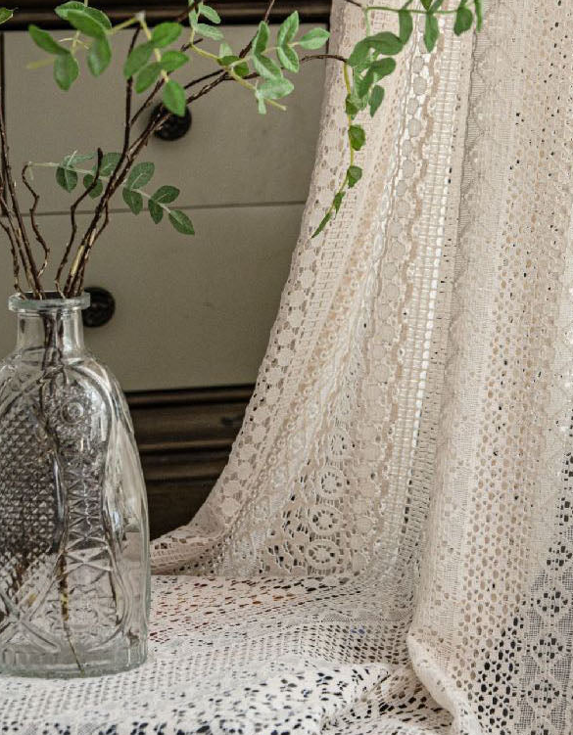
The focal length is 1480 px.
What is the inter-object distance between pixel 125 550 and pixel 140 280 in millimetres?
453

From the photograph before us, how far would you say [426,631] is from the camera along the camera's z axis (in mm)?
1068

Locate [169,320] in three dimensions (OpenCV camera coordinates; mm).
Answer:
(-111, -45, 1408)

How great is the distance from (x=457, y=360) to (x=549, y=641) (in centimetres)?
21

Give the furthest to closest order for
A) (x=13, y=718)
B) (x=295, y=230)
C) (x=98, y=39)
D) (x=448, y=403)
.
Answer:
(x=295, y=230) → (x=448, y=403) → (x=13, y=718) → (x=98, y=39)

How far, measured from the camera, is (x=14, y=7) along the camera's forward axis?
4.30 ft

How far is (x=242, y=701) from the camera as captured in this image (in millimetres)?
939

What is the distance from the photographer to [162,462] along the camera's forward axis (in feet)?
4.57

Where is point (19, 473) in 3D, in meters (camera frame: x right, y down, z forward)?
(-0.18, 0.07, 0.98)

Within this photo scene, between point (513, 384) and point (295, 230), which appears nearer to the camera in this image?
point (513, 384)

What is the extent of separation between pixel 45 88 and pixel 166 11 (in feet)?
0.43

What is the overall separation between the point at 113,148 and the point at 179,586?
0.43 m

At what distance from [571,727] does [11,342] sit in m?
0.64

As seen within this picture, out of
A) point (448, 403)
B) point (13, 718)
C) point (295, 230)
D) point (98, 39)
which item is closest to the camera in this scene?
point (98, 39)

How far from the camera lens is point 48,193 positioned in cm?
137

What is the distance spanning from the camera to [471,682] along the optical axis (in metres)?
1.04

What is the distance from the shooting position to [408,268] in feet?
3.85

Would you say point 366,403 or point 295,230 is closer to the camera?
point 366,403

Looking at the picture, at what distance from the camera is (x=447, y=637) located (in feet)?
3.47

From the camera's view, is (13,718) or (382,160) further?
(382,160)

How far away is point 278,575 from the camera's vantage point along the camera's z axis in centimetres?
123

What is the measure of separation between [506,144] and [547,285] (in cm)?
11

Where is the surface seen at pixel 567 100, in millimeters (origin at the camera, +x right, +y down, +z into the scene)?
(198, -188, 1045)
